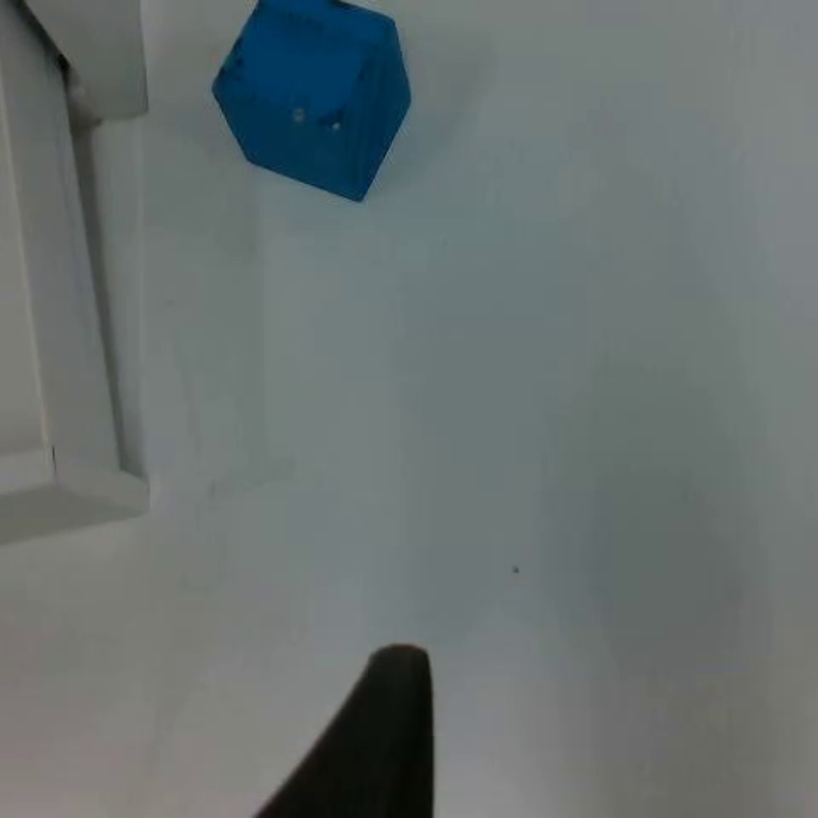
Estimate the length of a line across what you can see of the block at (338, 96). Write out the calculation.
Actual span: about 6.9 cm
Edges: (228, 53), (401, 122)
Span in pixels = sqrt((401 - 228)^2 + (122 - 53)^2) = 186 px
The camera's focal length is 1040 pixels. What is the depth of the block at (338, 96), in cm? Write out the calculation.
Distance from the camera = focal length * actual span / span in pixels = 1040 * 6.9 / 186 = 38.6 cm
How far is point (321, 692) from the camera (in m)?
0.343
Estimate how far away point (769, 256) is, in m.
0.379
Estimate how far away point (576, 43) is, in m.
0.413
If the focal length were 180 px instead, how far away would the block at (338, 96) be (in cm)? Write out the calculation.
Distance from the camera = focal length * actual span / span in pixels = 180 * 6.9 / 186 = 6.7 cm
